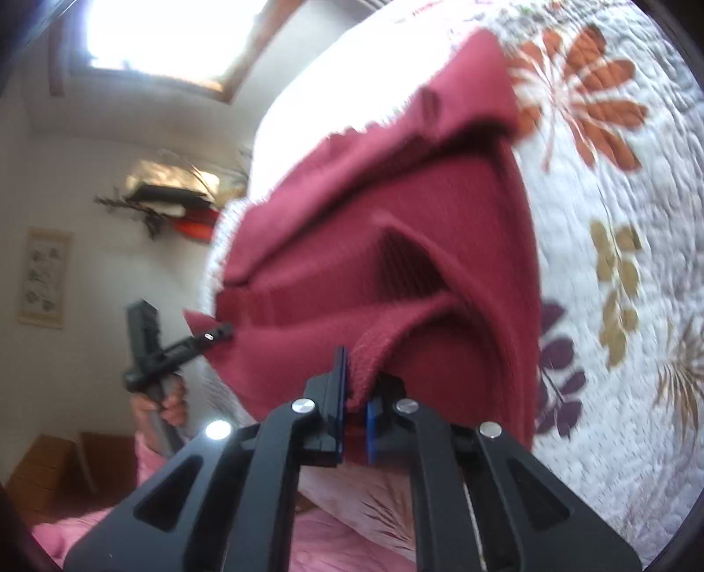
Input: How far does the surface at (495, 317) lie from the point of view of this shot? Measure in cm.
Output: 12.6 centimetres
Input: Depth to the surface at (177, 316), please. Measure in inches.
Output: 83.4 inches
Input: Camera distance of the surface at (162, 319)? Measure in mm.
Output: 2012 millimetres
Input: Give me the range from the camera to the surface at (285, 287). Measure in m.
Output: 0.269 metres
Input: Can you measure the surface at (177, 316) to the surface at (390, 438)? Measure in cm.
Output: 263.2 centimetres
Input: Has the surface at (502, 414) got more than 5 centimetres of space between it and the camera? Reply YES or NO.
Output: YES
